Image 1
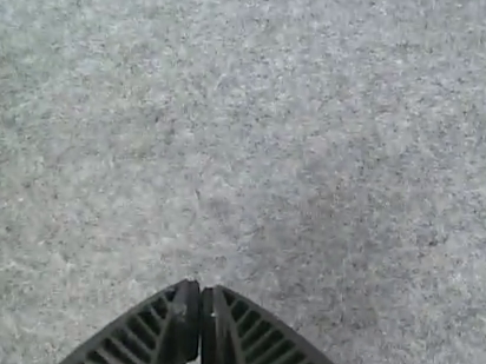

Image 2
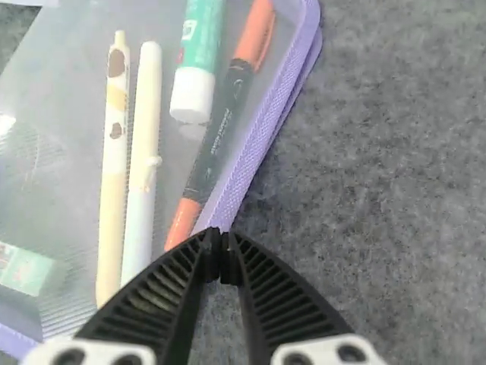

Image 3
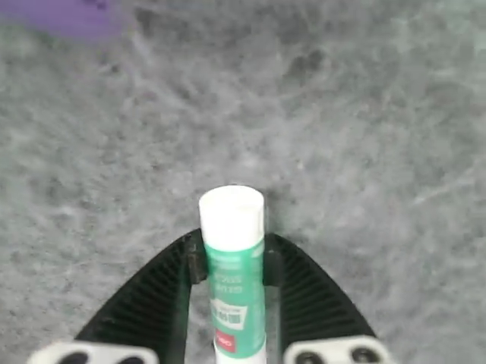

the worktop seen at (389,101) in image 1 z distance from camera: 26.8 cm
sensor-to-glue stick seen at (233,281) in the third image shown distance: 11.9 cm
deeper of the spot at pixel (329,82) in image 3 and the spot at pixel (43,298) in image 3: The spot at pixel (43,298) in image 3
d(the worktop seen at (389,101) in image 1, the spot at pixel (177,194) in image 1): 11.4 cm
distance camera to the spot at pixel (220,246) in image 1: 24.1 cm
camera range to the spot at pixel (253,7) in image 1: 30.0 cm
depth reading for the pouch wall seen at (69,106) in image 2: 17.6 cm
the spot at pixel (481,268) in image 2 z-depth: 14.9 cm
